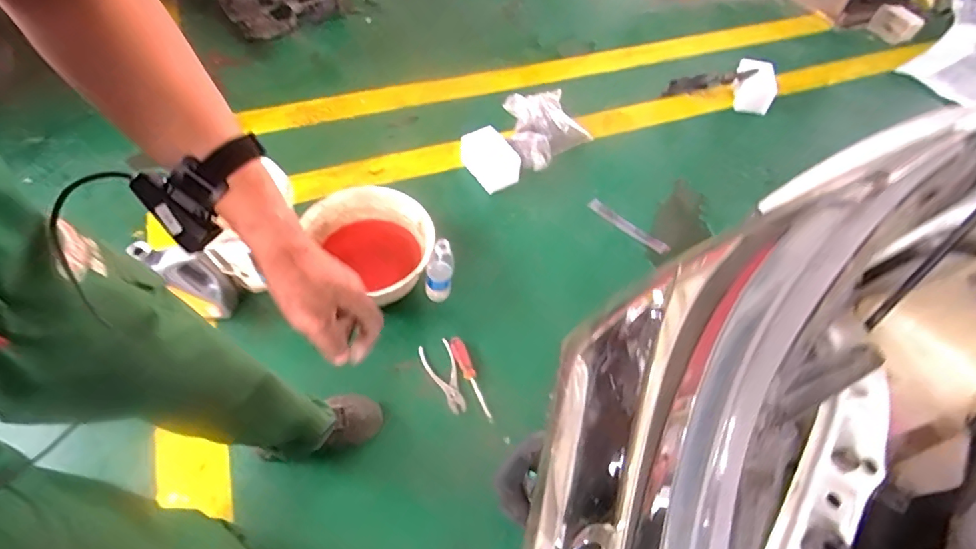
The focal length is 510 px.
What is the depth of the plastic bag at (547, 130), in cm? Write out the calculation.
Opposite edges: (510, 94), (550, 163)
Actual size: about 25.7 cm
Apparent size = sqrt((550 - 510)^2 + (163 - 94)^2) = 80 px
Depth = focal length * actual size / apparent size = 510 * 25.7 / 80 = 163.8 cm
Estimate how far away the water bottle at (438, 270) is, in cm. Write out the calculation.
Opposite edges: (443, 238), (435, 302)
Actual size: about 16.0 cm
Apparent size = sqrt((443 - 435)^2 + (302 - 238)^2) = 64 px
Depth = focal length * actual size / apparent size = 510 * 16.0 / 64 = 127.5 cm
